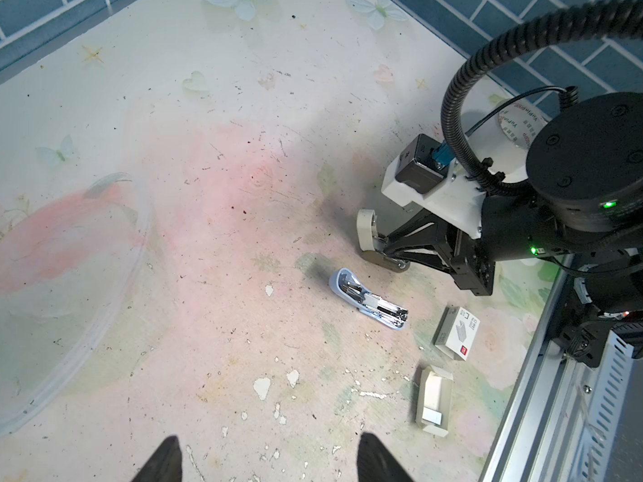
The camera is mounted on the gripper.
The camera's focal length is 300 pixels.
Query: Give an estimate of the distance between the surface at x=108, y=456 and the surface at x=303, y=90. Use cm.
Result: 48.6 cm
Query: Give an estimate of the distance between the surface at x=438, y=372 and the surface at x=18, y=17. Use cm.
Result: 64.9 cm
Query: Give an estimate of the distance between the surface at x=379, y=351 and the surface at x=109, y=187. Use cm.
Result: 36.5 cm
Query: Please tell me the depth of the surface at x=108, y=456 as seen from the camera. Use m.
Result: 0.237 m
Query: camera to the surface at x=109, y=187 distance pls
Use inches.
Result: 12.8 in
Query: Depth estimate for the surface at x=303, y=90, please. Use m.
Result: 0.473 m
